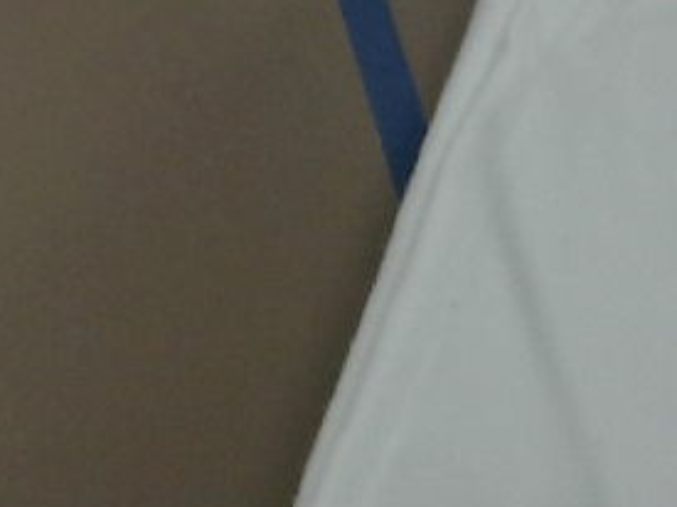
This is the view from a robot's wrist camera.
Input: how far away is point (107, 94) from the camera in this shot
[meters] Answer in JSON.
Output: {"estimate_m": 0.254}
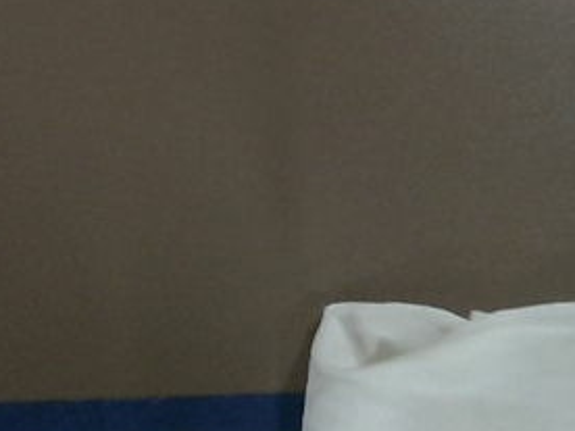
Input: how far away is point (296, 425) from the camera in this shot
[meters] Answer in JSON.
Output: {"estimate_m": 0.206}
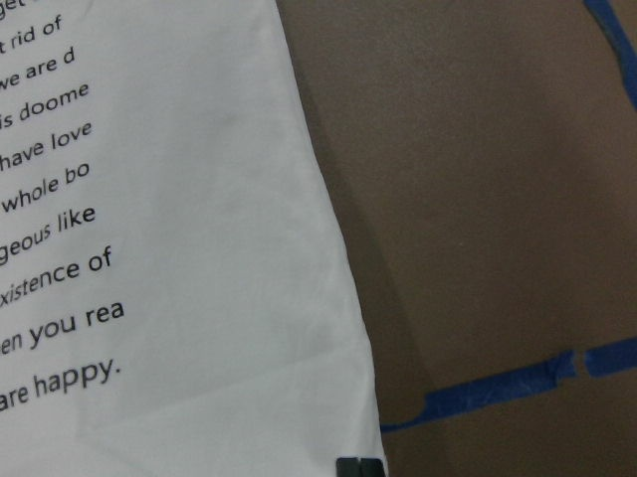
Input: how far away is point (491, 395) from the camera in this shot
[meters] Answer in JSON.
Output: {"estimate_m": 0.168}
